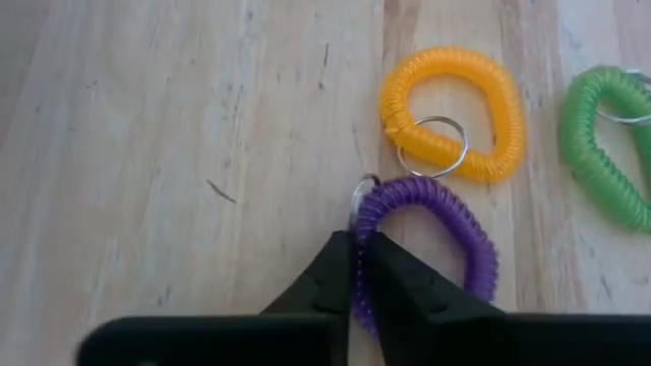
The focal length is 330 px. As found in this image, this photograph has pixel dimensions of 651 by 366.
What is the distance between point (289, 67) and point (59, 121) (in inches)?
3.42

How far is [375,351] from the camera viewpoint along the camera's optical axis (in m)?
0.104

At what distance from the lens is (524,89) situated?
11.8 centimetres

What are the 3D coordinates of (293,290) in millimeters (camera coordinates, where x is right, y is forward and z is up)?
(-7, 67, -21)

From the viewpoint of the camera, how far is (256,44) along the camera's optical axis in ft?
0.408

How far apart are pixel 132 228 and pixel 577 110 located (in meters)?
0.159

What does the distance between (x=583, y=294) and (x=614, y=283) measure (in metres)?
0.011

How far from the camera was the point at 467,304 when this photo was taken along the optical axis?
6.1 cm

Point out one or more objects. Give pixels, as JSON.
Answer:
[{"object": "orange coiled ring", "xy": [453, 112]}, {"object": "purple coiled ring", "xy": [437, 219]}]

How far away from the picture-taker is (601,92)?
11.5 cm

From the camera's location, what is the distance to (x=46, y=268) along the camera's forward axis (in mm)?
110

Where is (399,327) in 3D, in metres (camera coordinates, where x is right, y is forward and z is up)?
(0.016, 0.073, -0.031)

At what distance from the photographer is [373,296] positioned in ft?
0.308

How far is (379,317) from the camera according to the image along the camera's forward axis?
8.9cm

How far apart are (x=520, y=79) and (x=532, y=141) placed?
2.4 centimetres
